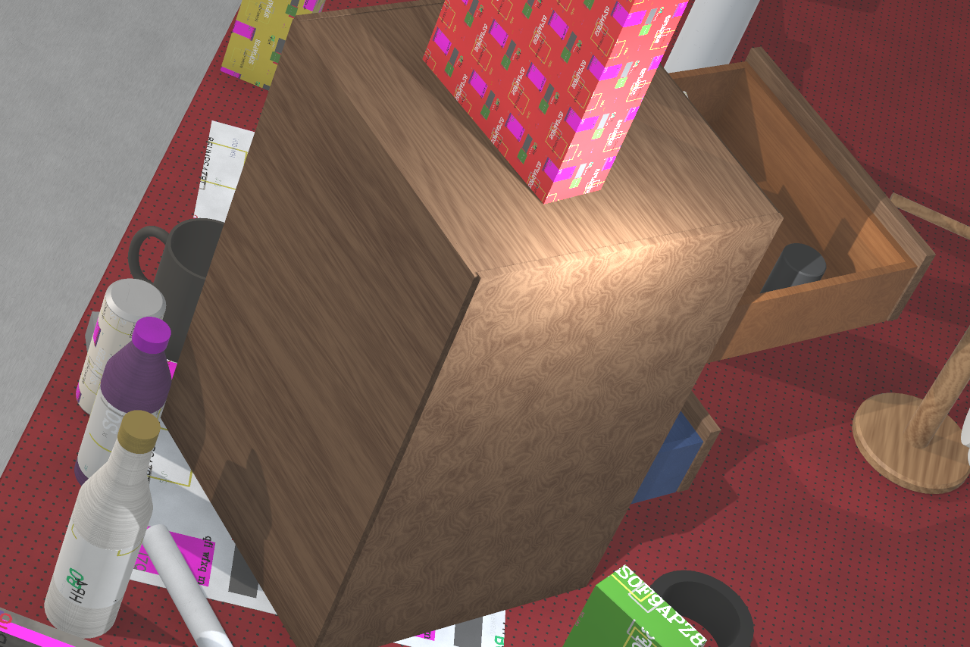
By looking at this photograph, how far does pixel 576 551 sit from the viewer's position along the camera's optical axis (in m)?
2.26

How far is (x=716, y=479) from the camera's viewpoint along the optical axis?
2.48 metres

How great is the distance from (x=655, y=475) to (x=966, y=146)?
3.008 feet

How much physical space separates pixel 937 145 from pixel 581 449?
1.02 meters

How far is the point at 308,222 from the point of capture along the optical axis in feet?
6.68

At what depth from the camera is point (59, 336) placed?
132.45 inches

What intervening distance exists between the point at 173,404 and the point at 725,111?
22.60 inches

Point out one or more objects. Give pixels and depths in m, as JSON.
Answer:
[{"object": "bottle", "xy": [104, 534], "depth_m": 2.022}]

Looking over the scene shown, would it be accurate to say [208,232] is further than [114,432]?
Yes

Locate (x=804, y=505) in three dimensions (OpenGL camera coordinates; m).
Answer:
(0.308, -0.176, -2.491)

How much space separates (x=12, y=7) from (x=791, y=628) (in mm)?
1886

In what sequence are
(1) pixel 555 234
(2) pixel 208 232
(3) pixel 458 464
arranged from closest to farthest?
1. (1) pixel 555 234
2. (3) pixel 458 464
3. (2) pixel 208 232

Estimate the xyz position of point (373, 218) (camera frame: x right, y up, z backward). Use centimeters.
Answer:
(-8.4, 8.0, -195.5)

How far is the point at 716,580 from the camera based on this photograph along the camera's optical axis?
91.14 inches

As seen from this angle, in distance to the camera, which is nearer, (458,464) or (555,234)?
(555,234)

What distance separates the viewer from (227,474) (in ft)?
7.29

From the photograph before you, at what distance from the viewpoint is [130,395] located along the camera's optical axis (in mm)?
2137

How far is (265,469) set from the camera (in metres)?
2.16
